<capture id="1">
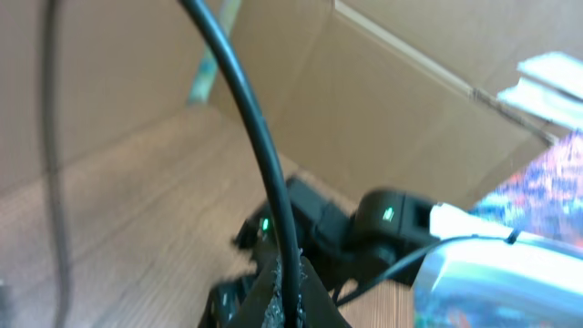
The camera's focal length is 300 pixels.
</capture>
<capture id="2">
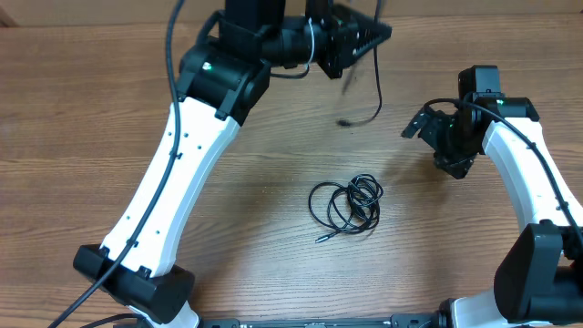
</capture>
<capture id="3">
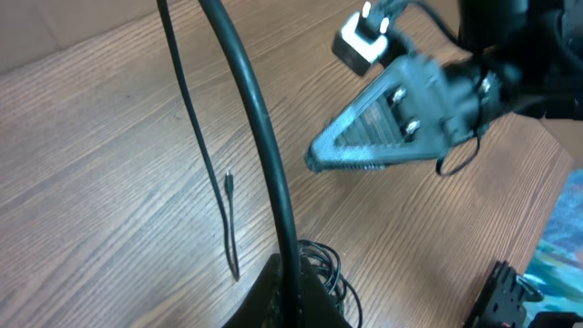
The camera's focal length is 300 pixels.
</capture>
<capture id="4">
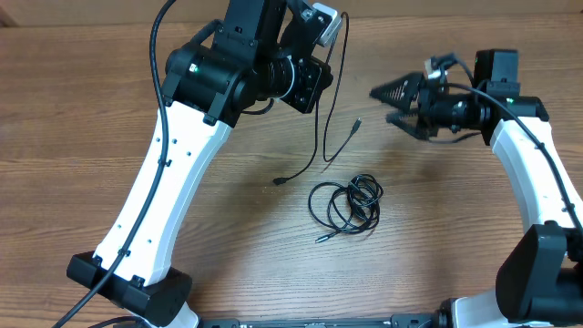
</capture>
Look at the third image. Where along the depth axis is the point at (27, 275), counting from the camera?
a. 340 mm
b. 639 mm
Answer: a.
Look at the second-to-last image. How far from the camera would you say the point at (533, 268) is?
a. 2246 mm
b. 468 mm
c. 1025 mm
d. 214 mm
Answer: c.
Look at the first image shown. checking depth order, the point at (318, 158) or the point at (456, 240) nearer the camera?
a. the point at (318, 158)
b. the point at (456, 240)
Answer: b.
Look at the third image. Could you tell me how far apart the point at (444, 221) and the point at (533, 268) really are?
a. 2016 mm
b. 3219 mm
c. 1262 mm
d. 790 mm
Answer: d.
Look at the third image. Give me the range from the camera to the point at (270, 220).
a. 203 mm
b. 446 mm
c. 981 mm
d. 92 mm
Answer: b.
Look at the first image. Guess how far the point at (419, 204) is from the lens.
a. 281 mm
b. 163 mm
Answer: a.
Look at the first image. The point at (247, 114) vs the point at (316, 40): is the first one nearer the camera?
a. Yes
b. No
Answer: a.
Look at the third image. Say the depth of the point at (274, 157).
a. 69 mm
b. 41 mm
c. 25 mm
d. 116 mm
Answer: a.
